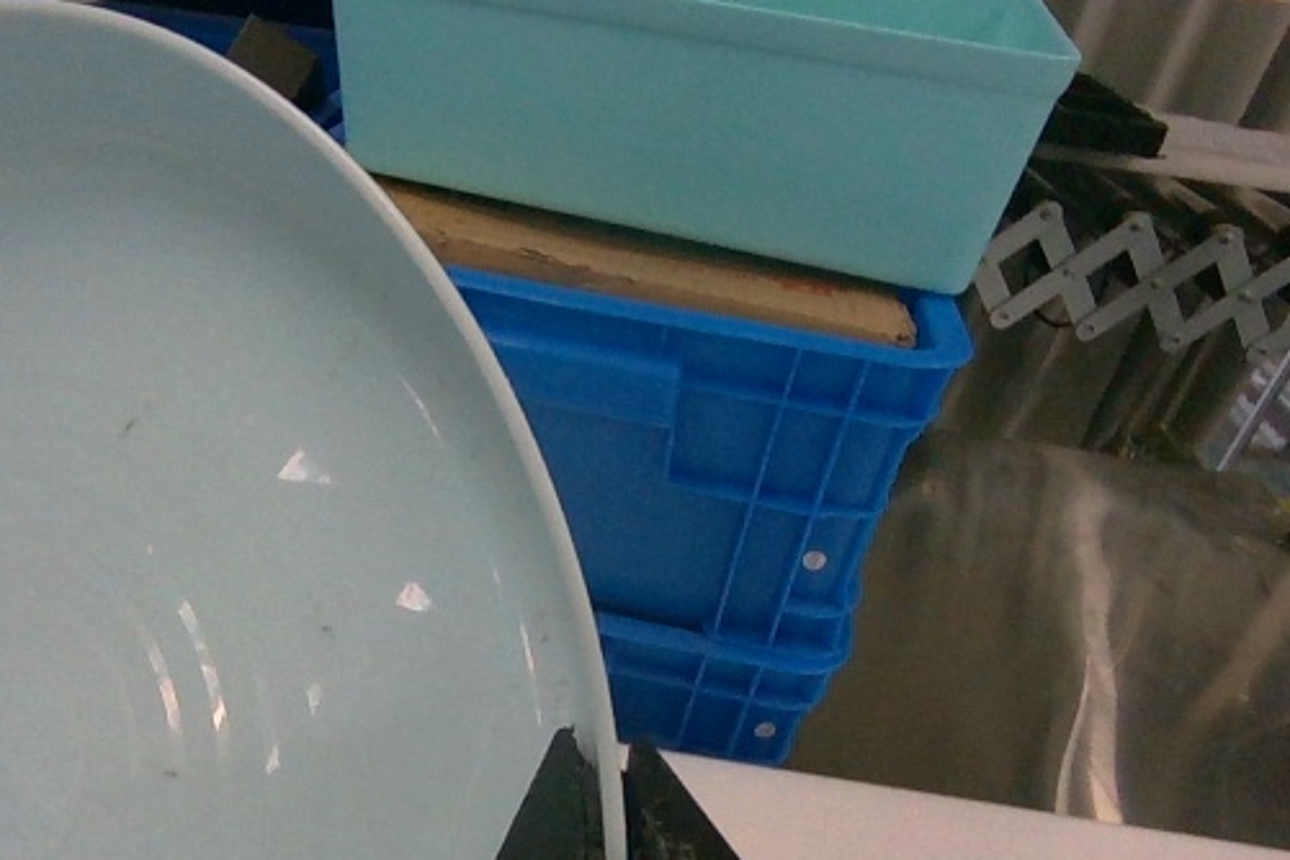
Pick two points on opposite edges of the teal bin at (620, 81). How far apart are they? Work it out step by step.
Actual size ≈ 30.2 cm
Endpoints: (338, 34), (1029, 149)
Size in pixels = sqrt((1029 - 338)^2 + (149 - 34)^2) = 701 px
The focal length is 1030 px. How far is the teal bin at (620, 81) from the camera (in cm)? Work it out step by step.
Distance = focal length * actual size / size in pixels = 1030 * 30.2 / 701 = 44.4 cm
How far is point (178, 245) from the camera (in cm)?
12.0
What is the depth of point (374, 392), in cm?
11.1
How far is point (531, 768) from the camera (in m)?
0.102
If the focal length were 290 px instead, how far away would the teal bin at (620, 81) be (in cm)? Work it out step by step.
Distance = focal length * actual size / size in pixels = 290 * 30.2 / 701 = 12.5 cm
